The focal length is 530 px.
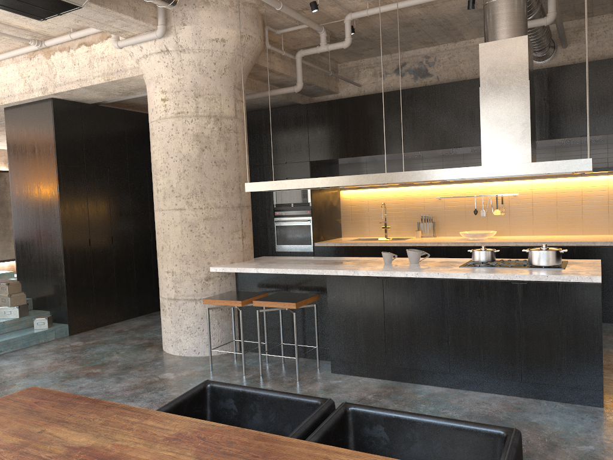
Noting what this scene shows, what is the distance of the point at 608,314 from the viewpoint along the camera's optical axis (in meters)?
6.16

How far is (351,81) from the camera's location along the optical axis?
8.12m

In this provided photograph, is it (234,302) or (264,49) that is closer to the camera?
(234,302)

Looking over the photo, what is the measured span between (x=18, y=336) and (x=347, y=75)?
6.01 m

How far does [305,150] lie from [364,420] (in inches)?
241

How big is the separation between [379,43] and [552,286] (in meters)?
4.92

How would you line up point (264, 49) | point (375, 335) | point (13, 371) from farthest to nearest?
point (264, 49)
point (13, 371)
point (375, 335)

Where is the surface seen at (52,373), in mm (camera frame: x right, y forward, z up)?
(-2501, 5237, -1414)

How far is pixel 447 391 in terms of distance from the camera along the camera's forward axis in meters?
4.26

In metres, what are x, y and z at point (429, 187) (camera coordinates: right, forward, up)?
(1.87, 8.08, 0.64)

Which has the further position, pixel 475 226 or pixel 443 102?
pixel 475 226

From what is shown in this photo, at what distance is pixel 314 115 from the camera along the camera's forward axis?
781 cm

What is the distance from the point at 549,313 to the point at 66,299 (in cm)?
563

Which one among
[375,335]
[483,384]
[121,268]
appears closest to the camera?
[483,384]

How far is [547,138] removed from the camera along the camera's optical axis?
20.8 feet

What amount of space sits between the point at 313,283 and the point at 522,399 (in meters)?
2.12

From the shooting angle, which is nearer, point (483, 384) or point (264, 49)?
point (483, 384)

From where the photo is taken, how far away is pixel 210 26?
17.2ft

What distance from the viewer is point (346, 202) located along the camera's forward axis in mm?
8760

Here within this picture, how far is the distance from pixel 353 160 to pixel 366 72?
4.92ft

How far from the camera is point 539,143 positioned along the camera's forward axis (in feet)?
22.1

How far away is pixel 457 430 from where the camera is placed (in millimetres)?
1944

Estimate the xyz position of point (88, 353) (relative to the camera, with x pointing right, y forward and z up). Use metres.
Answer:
(-2.44, 5.93, -1.37)
